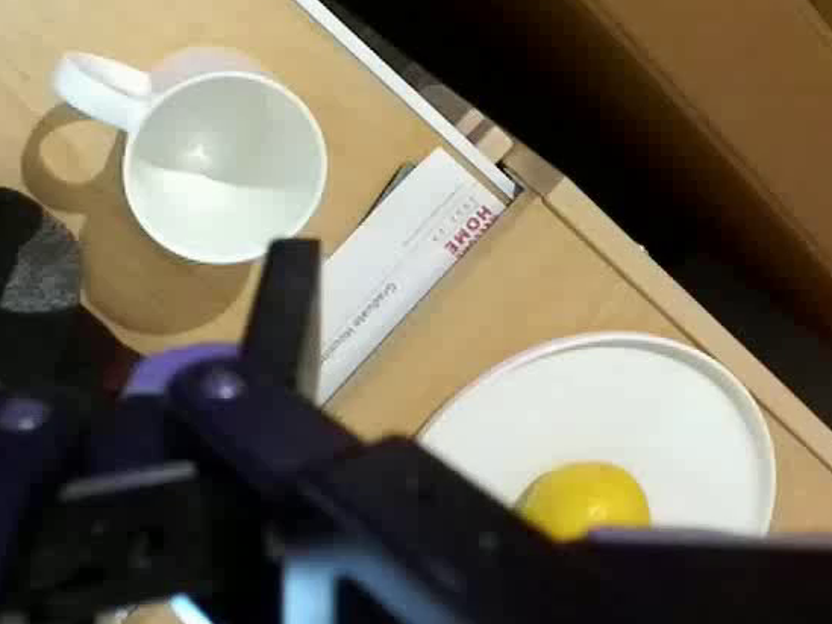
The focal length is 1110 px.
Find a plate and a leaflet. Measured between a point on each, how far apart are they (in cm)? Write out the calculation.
Plate: pixel (658, 399), depth ≈ 64.6 cm
Leaflet: pixel (399, 262), depth ≈ 62.5 cm
Offset in the image plane ≈ 17.1 cm
Depth offset = 64.6 − 62.5 = 2.1 cm
Distance = √(offset in the image plane² + depth offset²) = √(17.1² + 2.1²) = 17.2 cm
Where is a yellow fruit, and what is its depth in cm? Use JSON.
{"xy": [585, 497], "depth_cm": 62.3}
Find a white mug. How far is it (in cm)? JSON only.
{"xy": [226, 168], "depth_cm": 56.9}
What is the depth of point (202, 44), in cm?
57.1
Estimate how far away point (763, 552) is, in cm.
9.6
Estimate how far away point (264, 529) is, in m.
0.10
